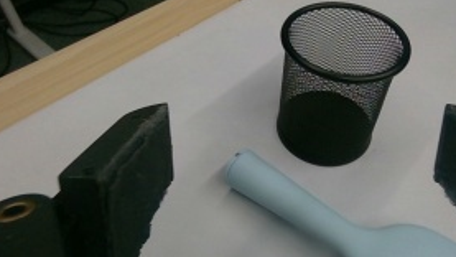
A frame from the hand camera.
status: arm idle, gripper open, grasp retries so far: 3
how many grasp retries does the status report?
3 retries
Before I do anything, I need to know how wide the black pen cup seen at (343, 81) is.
About 0.075 m.
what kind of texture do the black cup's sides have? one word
Mesh
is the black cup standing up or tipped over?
Standing upright
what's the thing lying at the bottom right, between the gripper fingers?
It's a smooth light blue object with a narrow, handle-like end.
